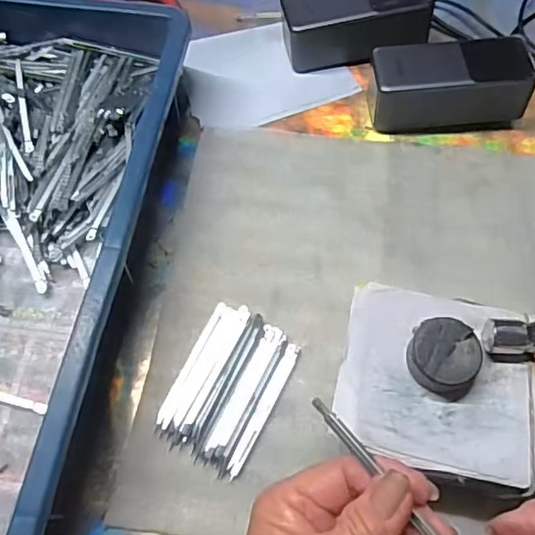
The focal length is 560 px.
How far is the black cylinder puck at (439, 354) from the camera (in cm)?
31.4
